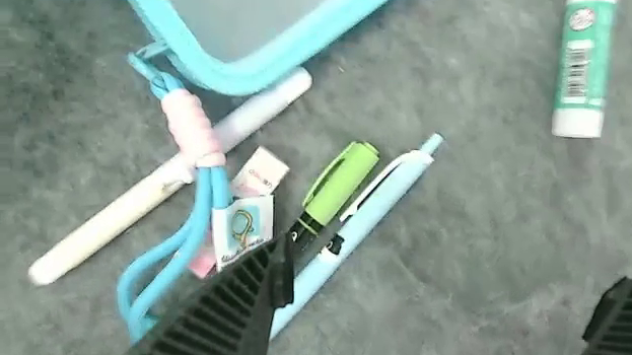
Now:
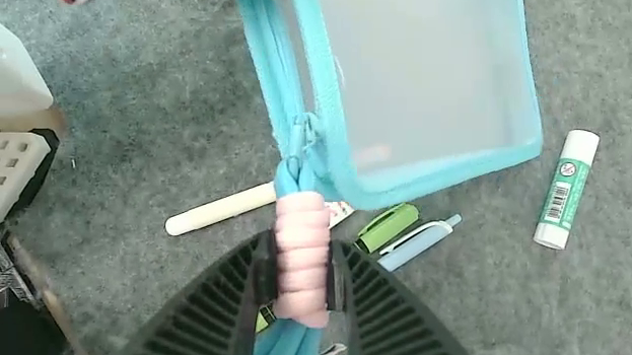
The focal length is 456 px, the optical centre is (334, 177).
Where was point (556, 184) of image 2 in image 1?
[568, 46]
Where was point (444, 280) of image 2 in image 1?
[441, 226]
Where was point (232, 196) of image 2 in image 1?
[112, 204]
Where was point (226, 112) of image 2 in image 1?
[63, 94]
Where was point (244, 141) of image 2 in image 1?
[105, 126]
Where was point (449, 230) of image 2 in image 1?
[429, 160]
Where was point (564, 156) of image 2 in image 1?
[572, 1]
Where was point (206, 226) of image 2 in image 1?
[90, 257]
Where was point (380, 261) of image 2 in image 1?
[342, 229]
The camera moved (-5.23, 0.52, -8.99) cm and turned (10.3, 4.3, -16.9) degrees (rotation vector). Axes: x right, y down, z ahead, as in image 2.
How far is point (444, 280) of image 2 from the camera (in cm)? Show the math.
Match in image 1: (441, 226)
Lens distortion: small
With the camera's turn undone = (441, 226) rotated by (-10.3, -4.3, 16.9) degrees = (378, 334)
Disparity in x = 378 − 444 = -66 px
Pixels from centre = 378 − 334 = 44 px
Depth = (focal length × move right − pixels from centre × move ahead) ÷ disparity = (456 × (-5.23) − 44 × (-8.99)) ÷ (-66) = (-2384.88 − (-395.56)) ÷ (-66) = -1989.32 ÷ (-66) = 30.1 cm
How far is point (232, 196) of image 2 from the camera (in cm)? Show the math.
Match in image 1: (112, 204)
Lens distortion: small
With the camera's turn undone = (112, 204) rotated by (-10.3, -4.3, 16.9) degrees = (54, 214)
Disparity in x = 54 − 232 = -178 px
Pixels from centre = 54 − 334 = -280 px
Depth = (focal length × move right − pixels from centre × move ahead) ÷ disparity = (456 × (-5.23) − (-280) × (-8.99)) ÷ (-178) = (-2384.88 − 2517.2) ÷ (-178) = -4902.08 ÷ (-178) = 27.5 cm
